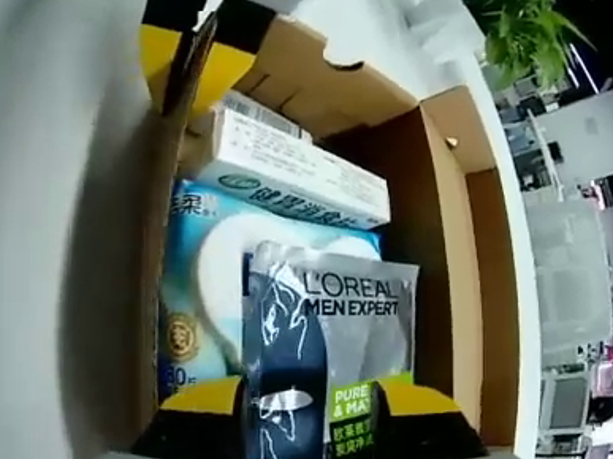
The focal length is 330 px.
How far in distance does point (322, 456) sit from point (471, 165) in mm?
309

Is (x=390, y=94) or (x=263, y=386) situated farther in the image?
(x=390, y=94)

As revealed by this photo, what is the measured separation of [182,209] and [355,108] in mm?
147

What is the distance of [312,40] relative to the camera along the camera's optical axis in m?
0.16

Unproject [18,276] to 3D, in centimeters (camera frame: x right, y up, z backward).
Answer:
(-14.6, -2.3, -12.1)

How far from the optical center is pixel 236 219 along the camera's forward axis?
0.453 feet

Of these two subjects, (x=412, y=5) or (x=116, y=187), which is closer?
(x=116, y=187)

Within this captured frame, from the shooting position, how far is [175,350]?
0.12m

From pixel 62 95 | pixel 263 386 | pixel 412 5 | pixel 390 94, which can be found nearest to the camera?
pixel 263 386

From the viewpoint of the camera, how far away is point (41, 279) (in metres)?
0.13

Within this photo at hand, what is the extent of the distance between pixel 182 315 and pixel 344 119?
0.18 meters

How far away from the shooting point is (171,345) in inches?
4.60

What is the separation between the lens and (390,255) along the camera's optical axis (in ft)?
0.72

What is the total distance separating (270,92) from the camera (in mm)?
205

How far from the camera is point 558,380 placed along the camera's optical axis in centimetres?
168.0

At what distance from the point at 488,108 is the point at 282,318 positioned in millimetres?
976

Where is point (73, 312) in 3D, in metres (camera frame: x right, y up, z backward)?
(-0.120, -0.043, -0.138)

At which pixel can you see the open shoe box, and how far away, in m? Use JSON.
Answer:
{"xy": [488, 290], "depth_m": 0.303}
